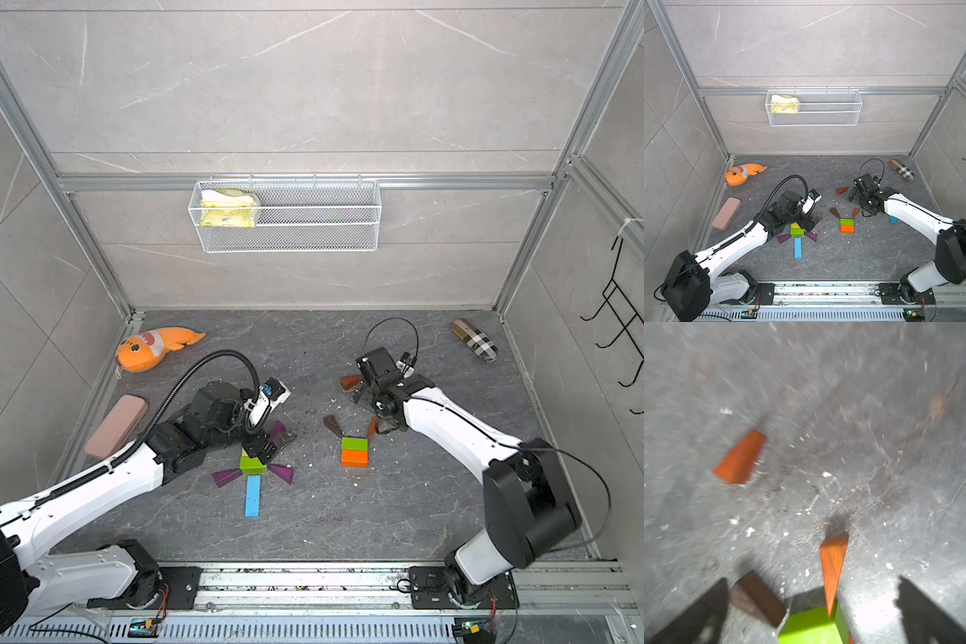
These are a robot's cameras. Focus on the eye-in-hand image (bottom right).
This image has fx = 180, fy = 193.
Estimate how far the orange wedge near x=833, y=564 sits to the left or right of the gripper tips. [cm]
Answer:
Roughly 1.4 cm to the right.
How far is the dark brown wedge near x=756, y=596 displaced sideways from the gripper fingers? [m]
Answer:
Probably 0.064 m to the left.
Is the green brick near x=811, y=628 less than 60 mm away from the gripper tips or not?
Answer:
No.
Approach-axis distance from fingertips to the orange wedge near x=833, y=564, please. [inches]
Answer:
About 2.0 in, forward only.
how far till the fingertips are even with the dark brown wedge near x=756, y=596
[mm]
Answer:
55 mm.
